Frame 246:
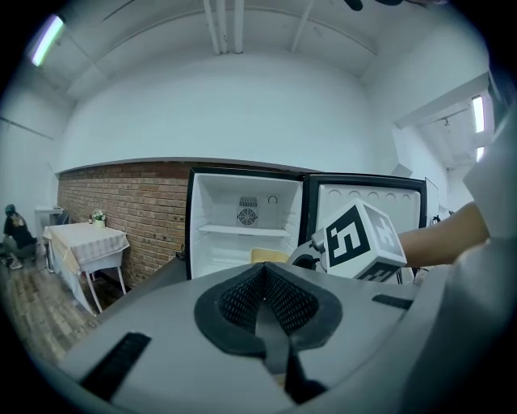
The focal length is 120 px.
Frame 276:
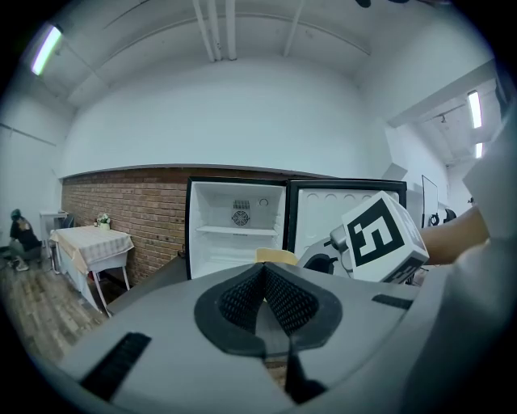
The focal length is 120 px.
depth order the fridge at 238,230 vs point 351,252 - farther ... The fridge at 238,230.
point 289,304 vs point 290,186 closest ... Point 289,304.
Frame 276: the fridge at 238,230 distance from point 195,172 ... 31 inches.
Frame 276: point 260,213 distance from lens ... 27 inches.
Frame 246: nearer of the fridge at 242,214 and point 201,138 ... The fridge at 242,214.
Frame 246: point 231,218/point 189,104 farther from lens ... Point 189,104.
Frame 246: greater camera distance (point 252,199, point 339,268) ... Point 252,199.
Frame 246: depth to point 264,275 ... 4 inches.
